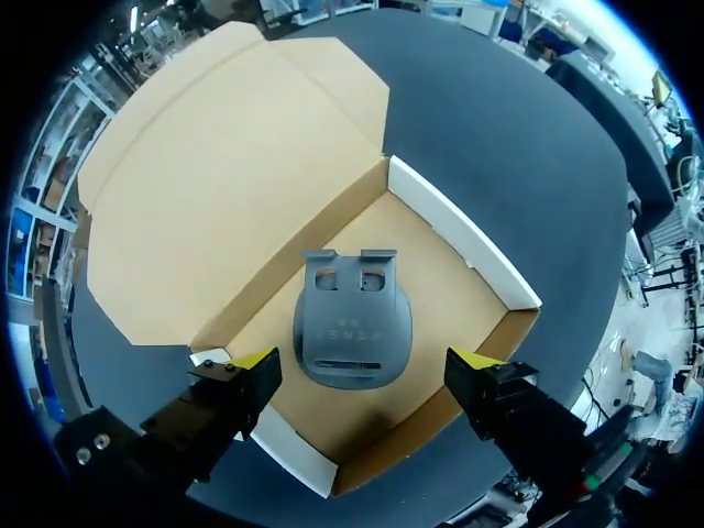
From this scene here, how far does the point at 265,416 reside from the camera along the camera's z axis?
0.138 m

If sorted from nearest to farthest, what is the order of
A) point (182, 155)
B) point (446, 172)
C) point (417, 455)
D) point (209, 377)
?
point (209, 377), point (182, 155), point (417, 455), point (446, 172)

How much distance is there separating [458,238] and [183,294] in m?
0.195

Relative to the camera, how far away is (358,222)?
0.179 metres

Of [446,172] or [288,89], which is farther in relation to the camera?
[446,172]

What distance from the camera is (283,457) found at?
11.5 centimetres

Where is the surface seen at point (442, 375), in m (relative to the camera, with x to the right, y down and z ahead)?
(0.061, 0.078, 0.155)

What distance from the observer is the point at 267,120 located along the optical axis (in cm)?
11.5

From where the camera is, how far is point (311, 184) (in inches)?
5.28

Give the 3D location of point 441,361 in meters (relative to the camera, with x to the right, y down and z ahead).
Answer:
(0.059, 0.067, 0.157)

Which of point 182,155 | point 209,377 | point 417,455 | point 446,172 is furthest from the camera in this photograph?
point 446,172

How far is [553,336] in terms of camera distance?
15.3cm

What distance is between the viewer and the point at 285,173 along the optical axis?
0.127 metres

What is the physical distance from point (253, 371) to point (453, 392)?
9.3cm

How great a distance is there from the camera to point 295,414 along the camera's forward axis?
155mm

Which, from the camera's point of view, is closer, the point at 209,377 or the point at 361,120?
the point at 209,377

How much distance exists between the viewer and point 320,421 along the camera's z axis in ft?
0.504

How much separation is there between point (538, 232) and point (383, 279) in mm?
158

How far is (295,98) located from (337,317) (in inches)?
6.01

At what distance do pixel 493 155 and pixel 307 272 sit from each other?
0.694 ft

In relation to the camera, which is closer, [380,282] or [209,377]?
[209,377]

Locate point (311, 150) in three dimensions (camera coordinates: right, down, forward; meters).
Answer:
(-0.032, -0.076, 0.129)

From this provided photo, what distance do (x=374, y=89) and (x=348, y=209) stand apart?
0.095 m
